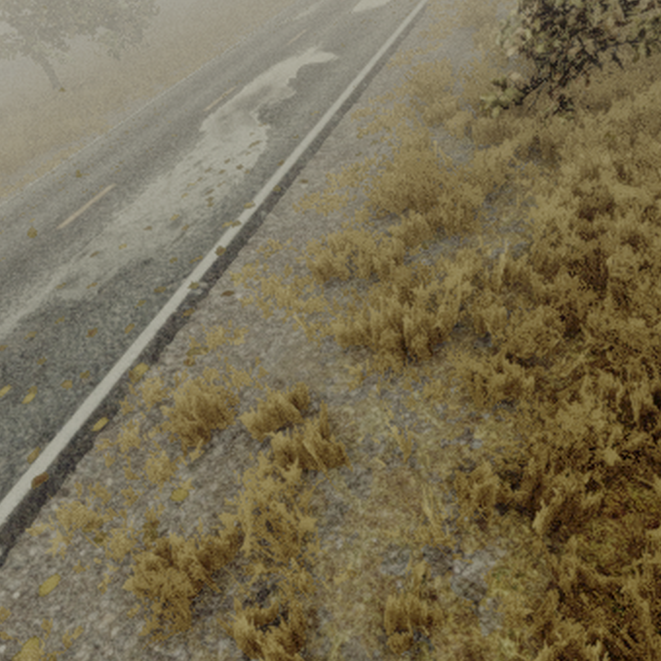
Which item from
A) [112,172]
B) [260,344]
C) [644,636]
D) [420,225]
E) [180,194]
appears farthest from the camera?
[112,172]

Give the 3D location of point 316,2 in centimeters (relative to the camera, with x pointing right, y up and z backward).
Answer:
(-54, 1230, -2198)

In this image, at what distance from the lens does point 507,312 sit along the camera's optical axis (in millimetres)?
5269

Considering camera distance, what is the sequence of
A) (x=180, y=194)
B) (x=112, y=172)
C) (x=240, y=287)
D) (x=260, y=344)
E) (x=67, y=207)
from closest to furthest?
(x=260, y=344), (x=240, y=287), (x=180, y=194), (x=67, y=207), (x=112, y=172)

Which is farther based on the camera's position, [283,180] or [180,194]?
[180,194]

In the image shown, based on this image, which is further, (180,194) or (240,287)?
(180,194)

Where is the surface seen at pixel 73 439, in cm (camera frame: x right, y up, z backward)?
(-222, -91, -548)

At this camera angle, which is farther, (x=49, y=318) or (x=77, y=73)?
(x=77, y=73)

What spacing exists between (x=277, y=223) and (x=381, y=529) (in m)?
4.83

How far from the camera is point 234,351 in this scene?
6.00 m

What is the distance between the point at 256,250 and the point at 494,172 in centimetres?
287

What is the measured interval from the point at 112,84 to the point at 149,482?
67.2 ft

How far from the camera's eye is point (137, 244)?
833 centimetres

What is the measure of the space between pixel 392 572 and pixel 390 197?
4327 millimetres

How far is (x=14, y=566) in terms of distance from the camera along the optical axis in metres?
4.66

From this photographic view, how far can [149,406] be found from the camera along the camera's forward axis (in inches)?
221

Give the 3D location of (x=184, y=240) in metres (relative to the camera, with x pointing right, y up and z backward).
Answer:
(-1.92, 1.20, -8.01)

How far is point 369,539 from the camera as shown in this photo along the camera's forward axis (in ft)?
13.0

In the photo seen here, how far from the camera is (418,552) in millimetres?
3823

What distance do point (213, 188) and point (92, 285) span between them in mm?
2531

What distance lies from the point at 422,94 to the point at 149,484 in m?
7.34

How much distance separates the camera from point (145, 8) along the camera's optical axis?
24364 millimetres

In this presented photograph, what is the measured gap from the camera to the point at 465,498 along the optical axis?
3.92m
